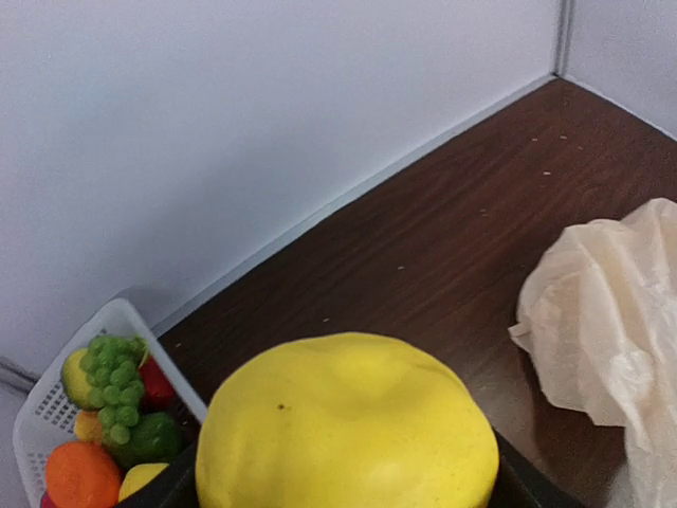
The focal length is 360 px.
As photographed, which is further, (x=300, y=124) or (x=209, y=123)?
(x=300, y=124)

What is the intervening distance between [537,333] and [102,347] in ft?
1.452

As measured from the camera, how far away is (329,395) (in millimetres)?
69

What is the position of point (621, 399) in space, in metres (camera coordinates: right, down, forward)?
(0.180, 0.089, 0.176)

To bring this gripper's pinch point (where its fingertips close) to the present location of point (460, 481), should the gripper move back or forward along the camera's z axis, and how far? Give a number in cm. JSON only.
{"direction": "back", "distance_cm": 3.3}

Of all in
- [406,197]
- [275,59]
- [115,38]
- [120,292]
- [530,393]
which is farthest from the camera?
[406,197]

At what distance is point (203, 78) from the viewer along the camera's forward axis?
31.7 centimetres

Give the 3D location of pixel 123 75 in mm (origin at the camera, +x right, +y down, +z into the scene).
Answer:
(-216, -182, 263)

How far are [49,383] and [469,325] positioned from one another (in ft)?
1.685

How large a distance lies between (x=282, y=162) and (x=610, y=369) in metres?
0.414

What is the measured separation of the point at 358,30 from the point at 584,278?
37.6 centimetres

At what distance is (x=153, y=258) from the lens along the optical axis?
0.404 meters

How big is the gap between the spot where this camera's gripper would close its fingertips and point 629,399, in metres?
0.206

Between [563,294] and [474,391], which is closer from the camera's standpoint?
[563,294]

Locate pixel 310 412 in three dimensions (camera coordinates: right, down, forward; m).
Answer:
(-0.007, 0.029, 0.065)

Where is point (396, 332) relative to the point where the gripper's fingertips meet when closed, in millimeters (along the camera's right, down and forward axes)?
(53, 23, 295)

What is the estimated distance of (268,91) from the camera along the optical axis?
368 millimetres

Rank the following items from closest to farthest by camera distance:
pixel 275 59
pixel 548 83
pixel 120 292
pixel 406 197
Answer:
pixel 275 59, pixel 120 292, pixel 406 197, pixel 548 83

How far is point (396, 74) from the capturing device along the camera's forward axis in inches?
17.81

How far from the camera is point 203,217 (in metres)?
0.417

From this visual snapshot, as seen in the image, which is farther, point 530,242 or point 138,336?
point 530,242

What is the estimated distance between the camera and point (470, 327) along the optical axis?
1.223ft

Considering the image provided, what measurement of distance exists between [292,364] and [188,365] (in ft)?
1.318

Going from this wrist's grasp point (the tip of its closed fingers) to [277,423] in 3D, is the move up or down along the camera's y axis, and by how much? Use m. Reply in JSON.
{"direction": "up", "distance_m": 0.022}

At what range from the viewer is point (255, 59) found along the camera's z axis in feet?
1.101

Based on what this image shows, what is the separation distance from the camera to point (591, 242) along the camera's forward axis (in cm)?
29.0

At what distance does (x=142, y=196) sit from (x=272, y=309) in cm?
20.9
